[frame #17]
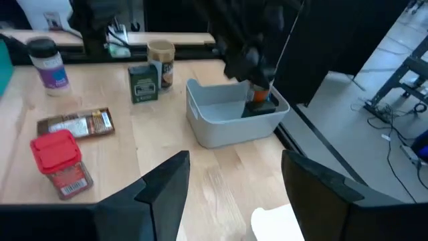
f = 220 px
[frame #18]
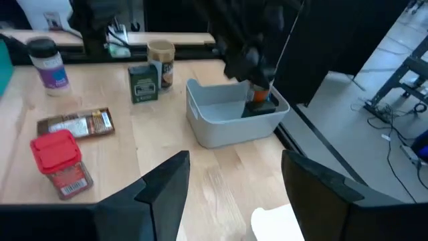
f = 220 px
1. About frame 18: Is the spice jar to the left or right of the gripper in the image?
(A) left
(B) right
(A)
